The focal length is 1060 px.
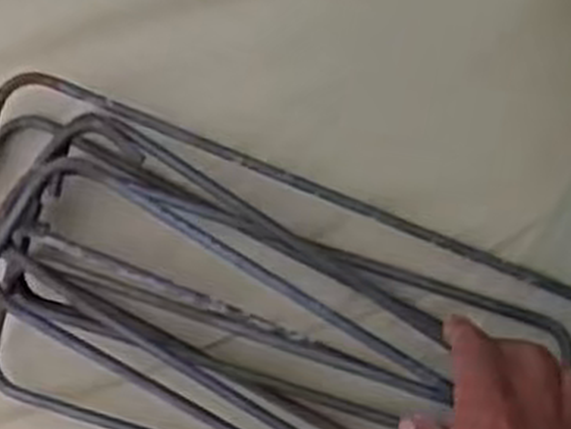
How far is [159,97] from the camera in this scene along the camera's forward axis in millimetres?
608

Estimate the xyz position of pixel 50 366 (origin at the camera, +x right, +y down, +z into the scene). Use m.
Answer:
(-0.130, 0.085, 0.612)

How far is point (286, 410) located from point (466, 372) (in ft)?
0.440

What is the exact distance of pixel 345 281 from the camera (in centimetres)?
58.1

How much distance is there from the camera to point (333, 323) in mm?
539

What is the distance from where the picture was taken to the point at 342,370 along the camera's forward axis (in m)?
0.547

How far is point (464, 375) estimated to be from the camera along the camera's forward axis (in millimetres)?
455

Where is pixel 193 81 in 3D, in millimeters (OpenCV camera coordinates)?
(-50, -73, 606)

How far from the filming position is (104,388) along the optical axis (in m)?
0.615

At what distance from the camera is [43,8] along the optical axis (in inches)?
24.20

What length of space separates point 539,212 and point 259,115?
16.3cm

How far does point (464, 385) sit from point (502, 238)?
0.136 metres

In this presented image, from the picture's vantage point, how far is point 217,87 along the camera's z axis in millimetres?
603

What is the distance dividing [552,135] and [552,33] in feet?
0.177

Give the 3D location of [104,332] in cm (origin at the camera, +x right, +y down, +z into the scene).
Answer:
(-9.2, 6.2, 56.6)

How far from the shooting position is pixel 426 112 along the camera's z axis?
57.1 cm
